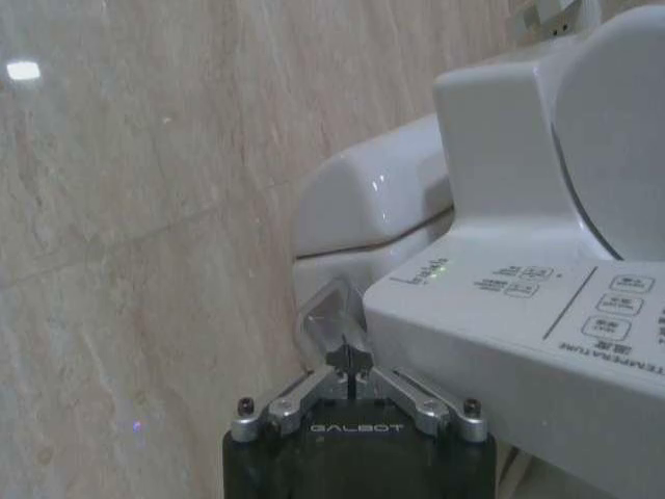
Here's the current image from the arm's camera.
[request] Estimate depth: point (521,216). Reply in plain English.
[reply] The estimated depth of point (521,216) from the camera is 21.8 cm.
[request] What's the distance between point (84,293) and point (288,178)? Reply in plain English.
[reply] The distance of point (84,293) from point (288,178) is about 18.7 cm.
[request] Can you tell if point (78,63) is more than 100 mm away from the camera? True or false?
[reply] True
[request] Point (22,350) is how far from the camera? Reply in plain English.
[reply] The estimated depth of point (22,350) from the camera is 21.4 cm.
